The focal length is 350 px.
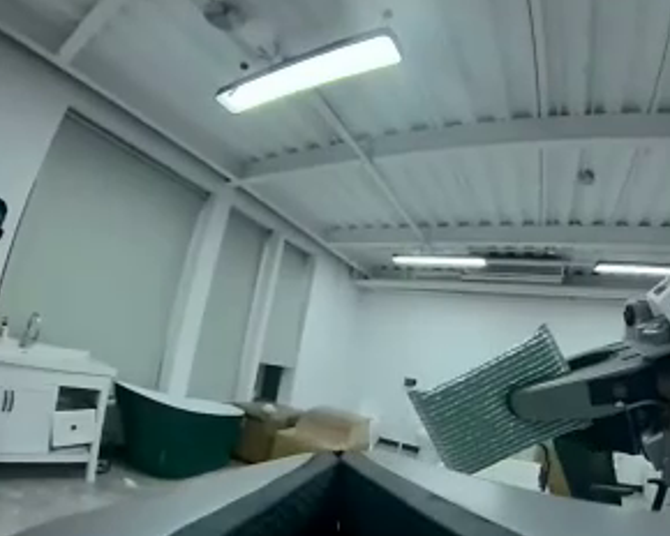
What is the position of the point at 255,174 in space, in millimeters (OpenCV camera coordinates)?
(-788, -932, 3318)

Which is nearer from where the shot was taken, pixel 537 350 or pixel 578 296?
pixel 537 350

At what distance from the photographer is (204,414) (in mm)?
2497

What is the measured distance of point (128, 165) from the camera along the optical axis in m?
2.699

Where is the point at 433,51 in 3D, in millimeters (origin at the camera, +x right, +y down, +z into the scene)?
(584, -1288, 1831)

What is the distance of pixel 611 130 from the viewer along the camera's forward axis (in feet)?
6.051

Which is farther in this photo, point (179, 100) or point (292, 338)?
point (292, 338)

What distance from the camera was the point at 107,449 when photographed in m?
2.247

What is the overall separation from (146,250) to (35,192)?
42.38 inches

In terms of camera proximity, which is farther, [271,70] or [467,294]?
[467,294]

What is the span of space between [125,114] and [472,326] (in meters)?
5.025

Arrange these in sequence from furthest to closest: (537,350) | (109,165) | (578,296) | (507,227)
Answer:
(578,296), (507,227), (109,165), (537,350)

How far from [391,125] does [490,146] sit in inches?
30.36

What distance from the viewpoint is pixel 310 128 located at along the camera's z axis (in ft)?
9.093

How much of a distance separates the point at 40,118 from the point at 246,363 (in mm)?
3193

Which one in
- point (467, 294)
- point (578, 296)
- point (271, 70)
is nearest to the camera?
point (271, 70)

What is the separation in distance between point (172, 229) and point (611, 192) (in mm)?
4161

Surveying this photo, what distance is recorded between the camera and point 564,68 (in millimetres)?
1675

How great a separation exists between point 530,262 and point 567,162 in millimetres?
1951

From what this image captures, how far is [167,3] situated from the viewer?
5.445 feet

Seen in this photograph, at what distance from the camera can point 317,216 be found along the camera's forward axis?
452.0 cm

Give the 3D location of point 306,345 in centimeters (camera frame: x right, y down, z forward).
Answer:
(-40.7, 109.4, 477.8)

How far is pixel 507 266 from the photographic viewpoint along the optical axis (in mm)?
4478
